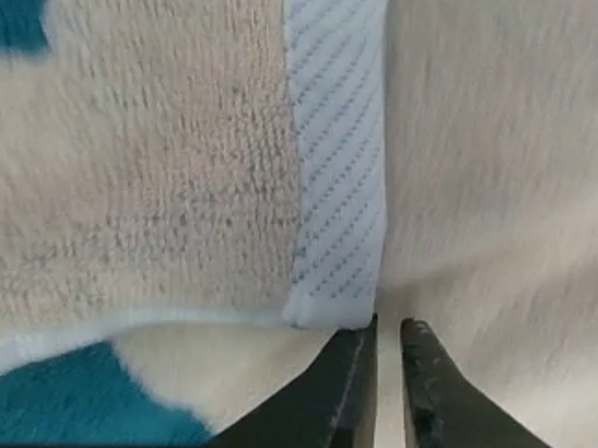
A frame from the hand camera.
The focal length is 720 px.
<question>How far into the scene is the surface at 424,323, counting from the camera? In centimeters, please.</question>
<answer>Estimated at 13.8 centimeters.</answer>
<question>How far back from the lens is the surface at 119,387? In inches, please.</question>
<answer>5.7 inches from the camera.</answer>
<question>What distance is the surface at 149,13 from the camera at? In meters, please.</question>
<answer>The surface at 149,13 sits about 0.121 meters away.</answer>
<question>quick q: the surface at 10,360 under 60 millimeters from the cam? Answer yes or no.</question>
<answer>no</answer>
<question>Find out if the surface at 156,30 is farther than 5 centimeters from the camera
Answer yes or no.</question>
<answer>yes</answer>
